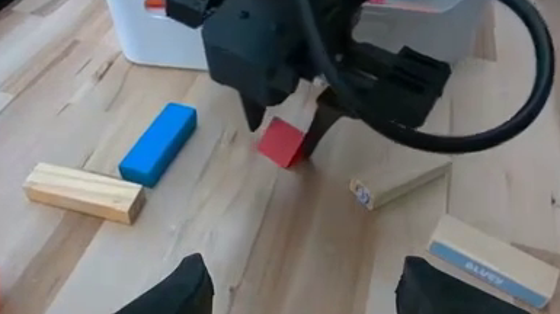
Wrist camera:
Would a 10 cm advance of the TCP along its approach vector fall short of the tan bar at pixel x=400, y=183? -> Yes
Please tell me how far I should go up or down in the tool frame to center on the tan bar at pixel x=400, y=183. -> 4.5 cm down
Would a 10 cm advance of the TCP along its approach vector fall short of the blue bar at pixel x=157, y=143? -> Yes
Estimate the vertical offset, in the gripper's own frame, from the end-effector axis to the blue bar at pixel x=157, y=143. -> 2.2 cm down
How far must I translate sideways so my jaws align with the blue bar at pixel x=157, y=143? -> 8.4 cm left
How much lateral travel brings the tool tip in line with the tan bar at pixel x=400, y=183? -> 8.7 cm right
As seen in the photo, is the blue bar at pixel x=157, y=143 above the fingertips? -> Yes
